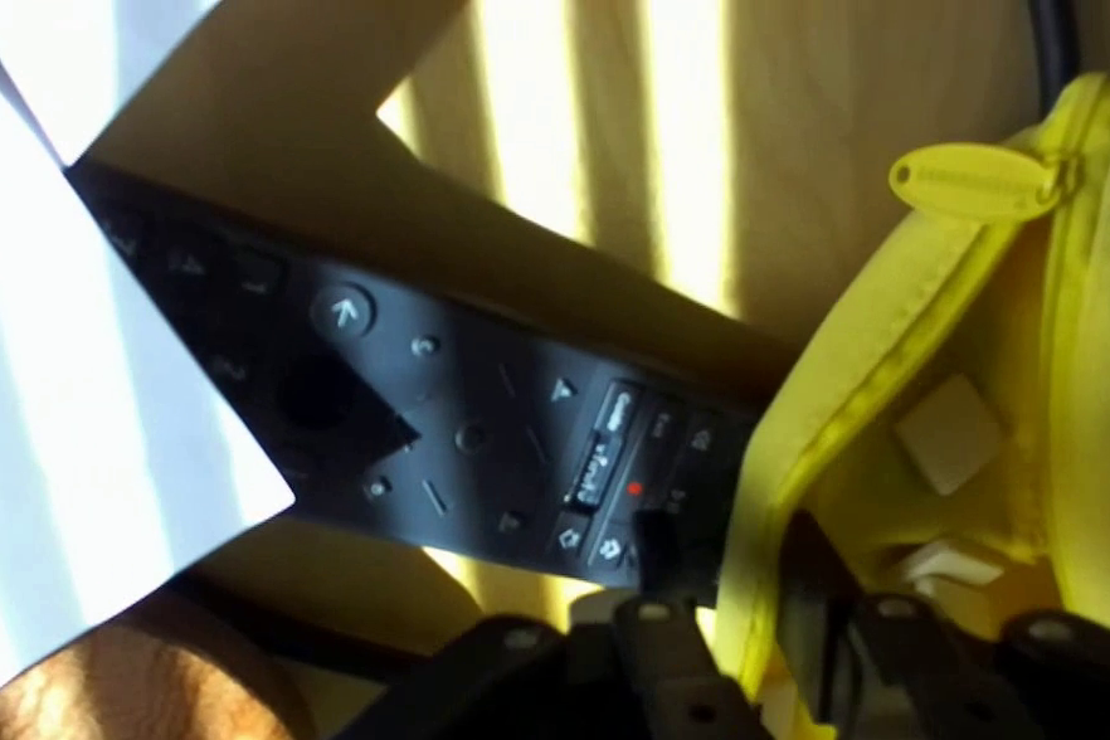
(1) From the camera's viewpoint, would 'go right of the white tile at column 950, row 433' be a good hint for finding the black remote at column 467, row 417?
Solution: no
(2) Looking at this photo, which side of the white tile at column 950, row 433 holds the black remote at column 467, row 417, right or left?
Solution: left
